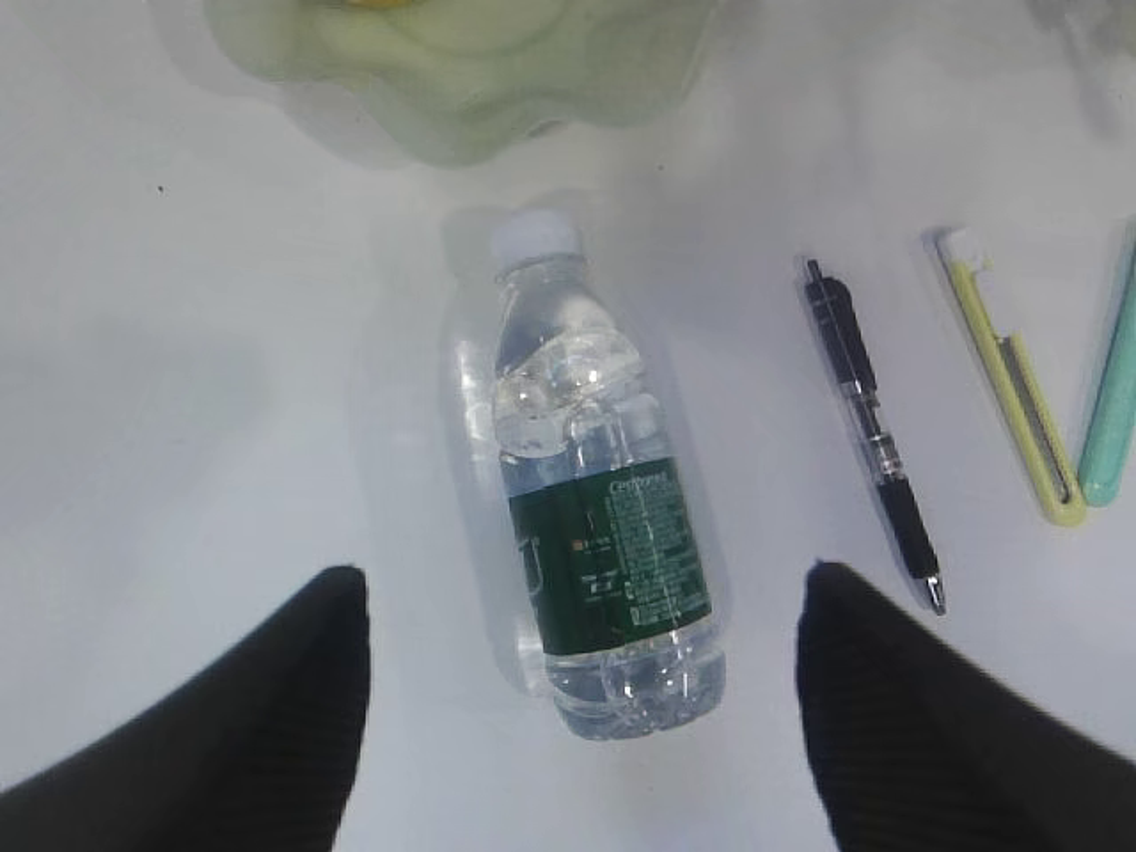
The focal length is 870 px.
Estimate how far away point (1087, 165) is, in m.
0.382
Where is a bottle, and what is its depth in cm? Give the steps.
Pixel: (606, 540)
Edge pixels: (522, 211), (652, 731)
Size in the image = sqrt((652 - 522)^2 + (731 - 211)^2) = 536 px
Actual size: about 17.7 cm
Distance = focal length * actual size / size in the image = 870 * 17.7 / 536 = 28.7 cm
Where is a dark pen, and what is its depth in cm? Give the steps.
Pixel: (829, 300)
Edge pixels: (817, 263), (932, 608)
Size in the image = sqrt((932 - 817)^2 + (608 - 263)^2) = 364 px
Actual size: about 14.4 cm
Distance = focal length * actual size / size in the image = 870 * 14.4 / 364 = 34.4 cm
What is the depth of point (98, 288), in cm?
32.1
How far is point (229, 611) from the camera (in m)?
0.310
